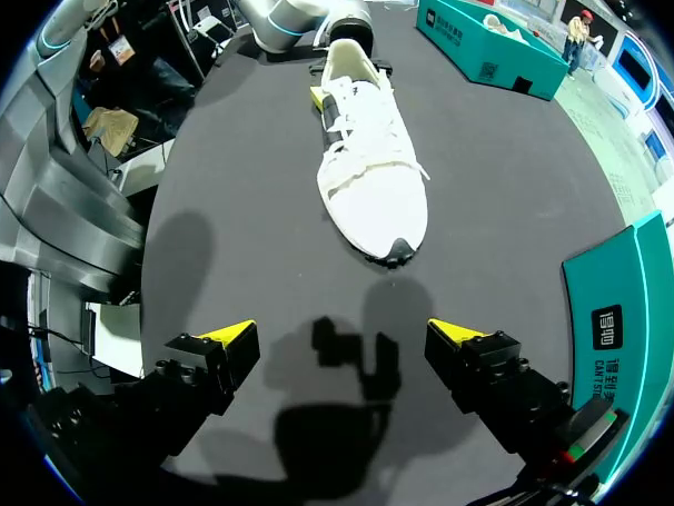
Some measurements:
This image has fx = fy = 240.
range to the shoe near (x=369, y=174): 210 mm
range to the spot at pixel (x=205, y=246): 272 mm
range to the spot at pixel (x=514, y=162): 275 mm
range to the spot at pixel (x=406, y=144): 213 mm
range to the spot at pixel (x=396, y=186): 203 mm
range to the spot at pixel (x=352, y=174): 211 mm
